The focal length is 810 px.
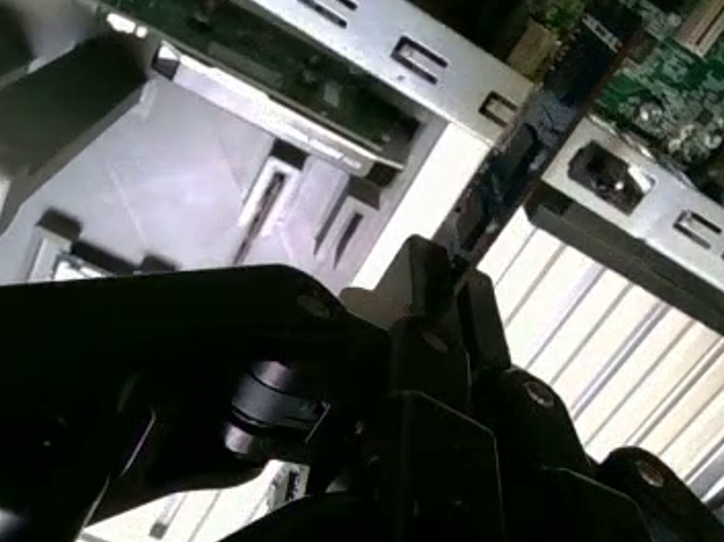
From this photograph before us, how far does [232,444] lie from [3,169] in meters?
0.151

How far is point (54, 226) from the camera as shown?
1.232 feet

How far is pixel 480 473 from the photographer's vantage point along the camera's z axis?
3.44 inches

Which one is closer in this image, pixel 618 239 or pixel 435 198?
pixel 618 239

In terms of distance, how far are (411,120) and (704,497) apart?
279mm

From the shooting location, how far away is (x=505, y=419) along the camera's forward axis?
0.113 meters

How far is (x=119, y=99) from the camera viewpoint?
0.320 m

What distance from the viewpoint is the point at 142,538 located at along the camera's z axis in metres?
0.471

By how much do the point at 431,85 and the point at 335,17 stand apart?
0.079ft

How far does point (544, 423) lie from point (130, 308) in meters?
0.058

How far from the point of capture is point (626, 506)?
93 millimetres

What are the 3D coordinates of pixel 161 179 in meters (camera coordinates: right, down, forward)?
(-0.087, -0.039, 0.364)

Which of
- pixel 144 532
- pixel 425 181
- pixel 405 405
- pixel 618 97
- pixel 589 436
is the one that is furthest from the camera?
pixel 144 532

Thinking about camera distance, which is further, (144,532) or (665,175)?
(144,532)

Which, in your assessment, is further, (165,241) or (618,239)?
(165,241)

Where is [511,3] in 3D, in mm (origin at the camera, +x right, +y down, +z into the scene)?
(34, -61, 187)

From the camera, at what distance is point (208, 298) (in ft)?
0.335

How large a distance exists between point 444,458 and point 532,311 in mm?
308

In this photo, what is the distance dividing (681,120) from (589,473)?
10.37 inches

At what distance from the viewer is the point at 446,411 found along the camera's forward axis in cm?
9.6

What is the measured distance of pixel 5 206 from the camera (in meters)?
0.230

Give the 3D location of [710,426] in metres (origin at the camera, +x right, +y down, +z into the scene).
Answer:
(0.184, 0.081, 0.412)

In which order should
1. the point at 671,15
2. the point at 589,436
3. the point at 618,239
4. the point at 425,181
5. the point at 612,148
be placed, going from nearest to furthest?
the point at 612,148, the point at 618,239, the point at 671,15, the point at 425,181, the point at 589,436
